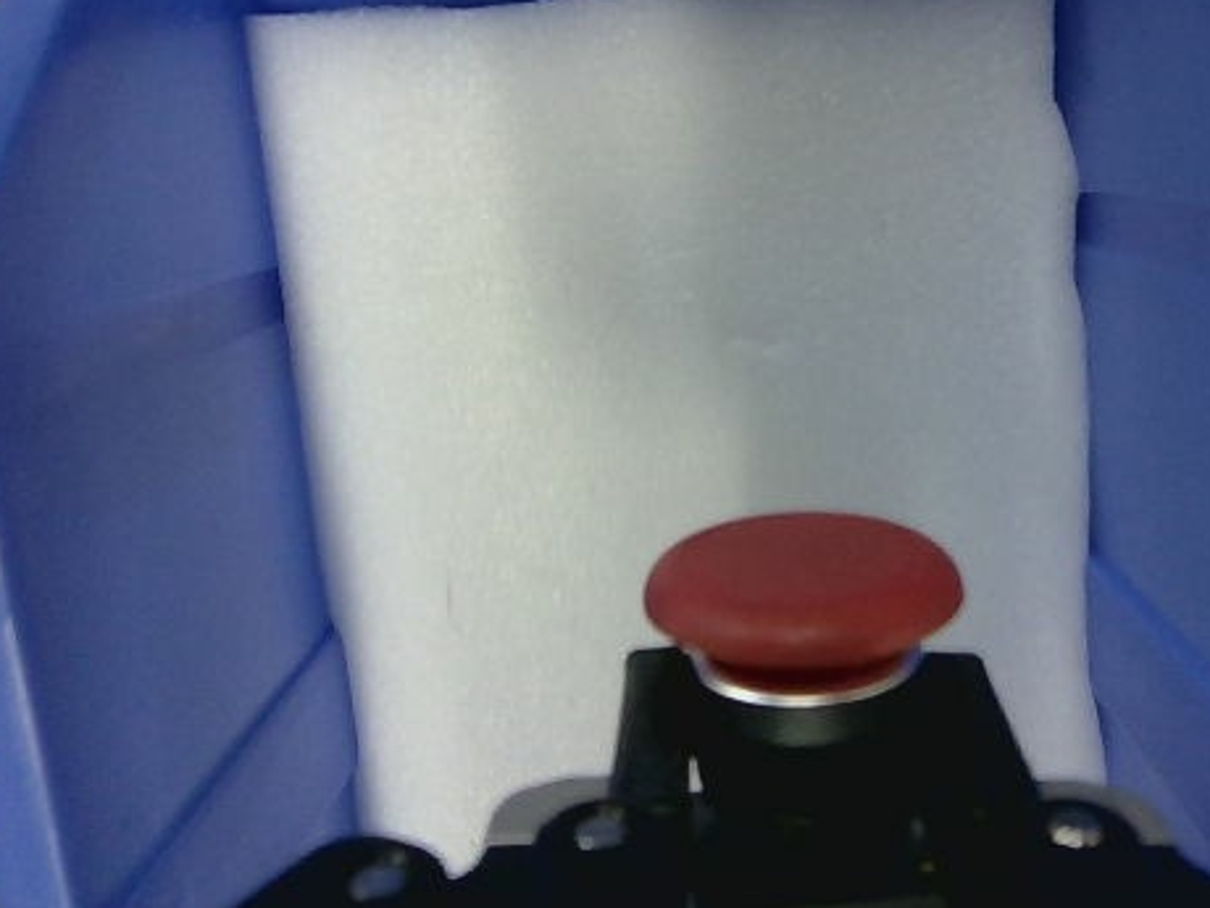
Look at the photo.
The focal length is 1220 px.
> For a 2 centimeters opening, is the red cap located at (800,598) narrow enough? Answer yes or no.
No.
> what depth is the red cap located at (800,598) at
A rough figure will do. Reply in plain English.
The red cap located at (800,598) sits 0.15 meters from the camera.
